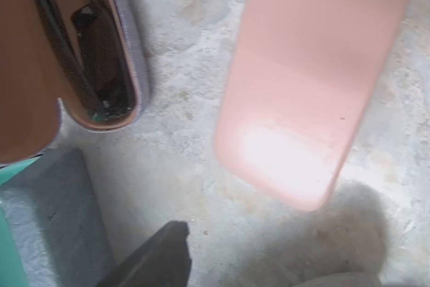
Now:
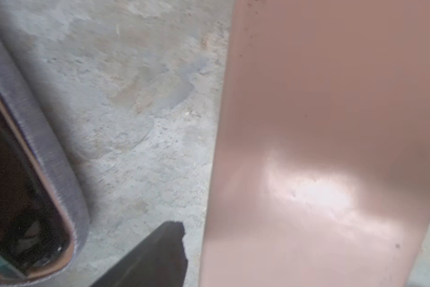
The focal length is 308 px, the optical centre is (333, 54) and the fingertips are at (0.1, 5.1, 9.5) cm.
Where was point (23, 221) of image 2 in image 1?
[110, 88]
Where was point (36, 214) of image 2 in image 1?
[119, 82]
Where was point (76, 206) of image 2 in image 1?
[143, 82]
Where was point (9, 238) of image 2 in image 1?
[99, 98]
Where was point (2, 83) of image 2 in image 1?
out of view
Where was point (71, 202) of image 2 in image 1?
[141, 78]
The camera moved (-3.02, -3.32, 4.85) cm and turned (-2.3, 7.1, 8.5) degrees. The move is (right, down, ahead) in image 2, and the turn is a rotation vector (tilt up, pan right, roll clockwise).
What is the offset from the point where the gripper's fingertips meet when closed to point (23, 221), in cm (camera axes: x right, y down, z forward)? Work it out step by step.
Match in image 1: (110, 88)
Lens distortion: small
Corrected for the turn = (110, 88) rotated by (2.3, -7.1, -8.5) degrees = (55, 117)
Parallax in y = 117 − 221 = -104 px
Pixels from centre = 117 − 54 = 63 px
Depth = (focal length × move down − pixels from centre × move ahead) ÷ parallax = (308 × (-3.32) − 63 × 4.85) ÷ (-104) = (-1022.56 − 305.55) ÷ (-104) = -1328.11 ÷ (-104) = 12.8 cm
Right of the camera ≈ -12.9 cm
Down from the camera ≈ 6.5 cm
Offset = (right, down, depth) − fingertips = (-12.9, 6.5, 12.8) − (0.1, 5.1, 9.5) = (-13.0, 1.4, 3.3) cm
Is that point where the fingertips would close? no
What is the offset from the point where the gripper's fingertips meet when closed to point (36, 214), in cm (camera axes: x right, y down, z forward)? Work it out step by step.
Match in image 1: (119, 82)
Lens distortion: small
Corrected for the turn = (119, 82) rotated by (2.3, -7.1, -8.5) degrees = (65, 109)
Parallax in y = 109 − 214 = -105 px
Pixels from centre = 109 − 54 = 55 px
Depth = (focal length × move down − pixels from centre × move ahead) ÷ parallax = (308 × (-3.32) − 55 × 4.85) ÷ (-105) = (-1022.56 − 266.75) ÷ (-105) = -1289.31 ÷ (-105) = 12.3 cm
Right of the camera ≈ -11.9 cm
Down from the camera ≈ 6.0 cm
Offset = (right, down, depth) − fingertips = (-11.9, 6.0, 12.3) − (0.1, 5.1, 9.5) = (-12.0, 0.9, 2.8) cm
Is that point where the fingertips would close? no
